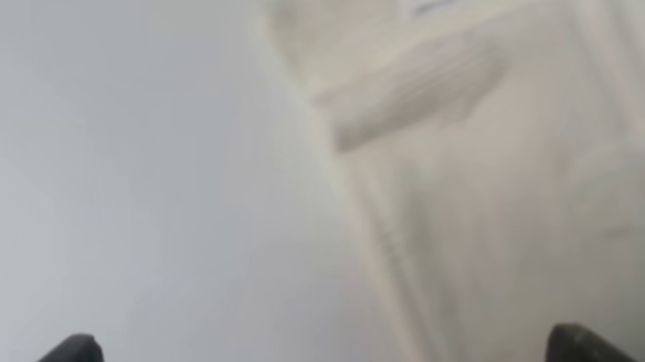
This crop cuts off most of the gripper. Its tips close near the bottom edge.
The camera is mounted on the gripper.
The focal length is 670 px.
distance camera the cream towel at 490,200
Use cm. Roughly 20.5 cm from the viewpoint.
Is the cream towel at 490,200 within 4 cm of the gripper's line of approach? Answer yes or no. no
